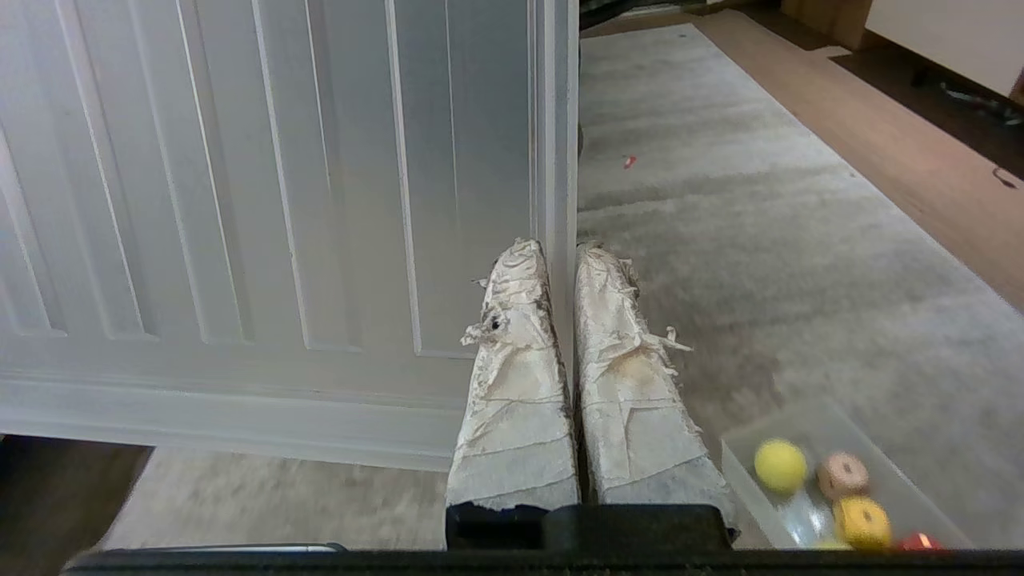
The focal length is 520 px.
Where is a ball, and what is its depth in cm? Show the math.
Position in the image: (780, 467)
Edges: (768, 490), (792, 443)
Size in the image = √((792 - 768)² + (490 - 443)²) = 53 px
True size ≈ 7.2 cm
Distance = focal length × true size / size in the image = 520 × 7.2 / 53 = 70.6 cm
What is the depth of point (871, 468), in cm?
66.5
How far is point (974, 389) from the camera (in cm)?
78.9
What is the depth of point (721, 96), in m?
1.620
